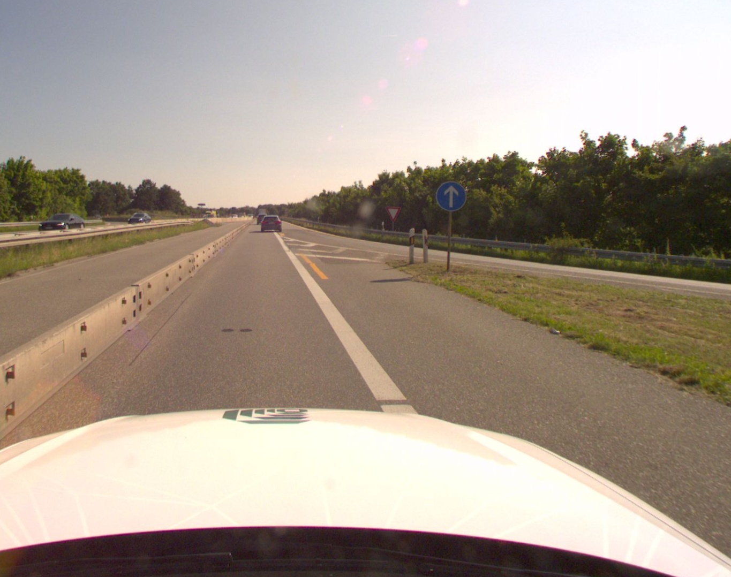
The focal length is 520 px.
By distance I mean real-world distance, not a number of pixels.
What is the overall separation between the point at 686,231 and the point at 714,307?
17851mm

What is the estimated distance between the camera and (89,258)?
1680cm

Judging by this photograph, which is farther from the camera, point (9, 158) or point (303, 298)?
point (9, 158)

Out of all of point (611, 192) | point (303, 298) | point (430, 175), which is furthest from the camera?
point (430, 175)

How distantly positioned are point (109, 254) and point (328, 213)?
5859cm

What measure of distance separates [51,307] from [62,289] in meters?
2.15

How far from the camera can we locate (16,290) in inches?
378

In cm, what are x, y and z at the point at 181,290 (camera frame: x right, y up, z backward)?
(-367, -7, -990)

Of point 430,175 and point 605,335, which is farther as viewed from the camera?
point 430,175

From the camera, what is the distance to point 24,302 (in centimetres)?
825

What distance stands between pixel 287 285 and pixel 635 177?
76.1 feet

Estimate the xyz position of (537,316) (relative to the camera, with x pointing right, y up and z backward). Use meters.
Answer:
(2.27, -0.32, -8.01)

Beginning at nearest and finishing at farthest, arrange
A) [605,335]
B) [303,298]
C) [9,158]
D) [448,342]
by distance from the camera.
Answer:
1. [448,342]
2. [605,335]
3. [303,298]
4. [9,158]

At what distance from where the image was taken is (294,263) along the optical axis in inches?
616

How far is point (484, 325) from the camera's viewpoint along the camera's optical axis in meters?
7.45

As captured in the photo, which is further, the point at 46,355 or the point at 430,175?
the point at 430,175

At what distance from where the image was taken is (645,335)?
7158 mm

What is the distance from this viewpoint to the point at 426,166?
154 feet

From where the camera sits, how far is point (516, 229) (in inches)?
1252

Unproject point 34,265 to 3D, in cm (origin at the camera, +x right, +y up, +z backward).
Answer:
(-951, 55, -1342)

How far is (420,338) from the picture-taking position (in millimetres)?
6726

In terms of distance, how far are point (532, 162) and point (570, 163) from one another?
673cm

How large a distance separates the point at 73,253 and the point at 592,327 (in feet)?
52.3
